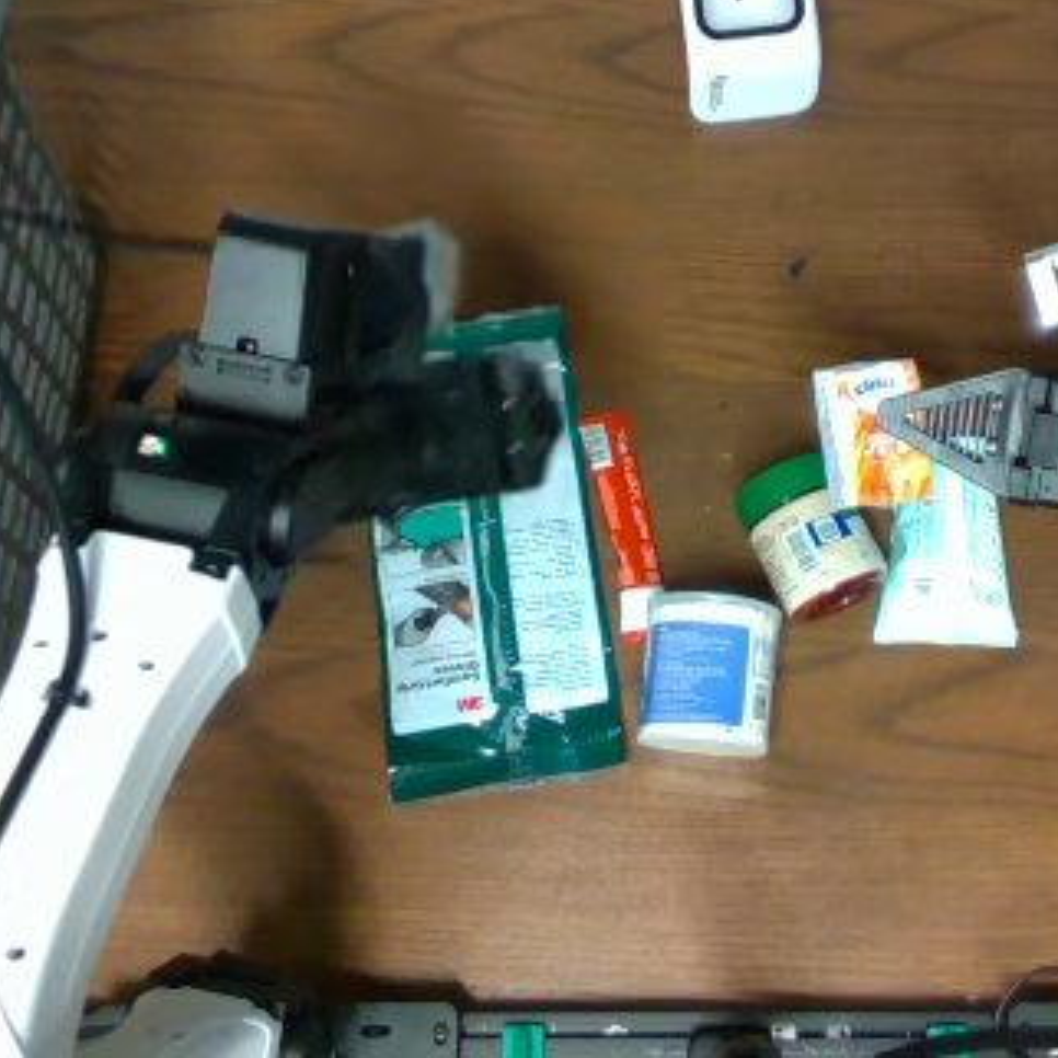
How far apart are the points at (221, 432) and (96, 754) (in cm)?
12.4
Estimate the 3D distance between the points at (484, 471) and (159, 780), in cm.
22.1
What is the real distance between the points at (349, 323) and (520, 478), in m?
0.123
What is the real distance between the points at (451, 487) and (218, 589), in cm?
19.1
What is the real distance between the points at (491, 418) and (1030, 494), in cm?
25.9
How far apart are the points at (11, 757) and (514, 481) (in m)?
0.277
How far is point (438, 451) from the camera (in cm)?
67.0
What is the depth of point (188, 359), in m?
0.563
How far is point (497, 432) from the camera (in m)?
0.683
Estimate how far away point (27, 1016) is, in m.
0.411
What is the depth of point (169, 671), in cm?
47.5
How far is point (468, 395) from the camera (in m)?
0.663
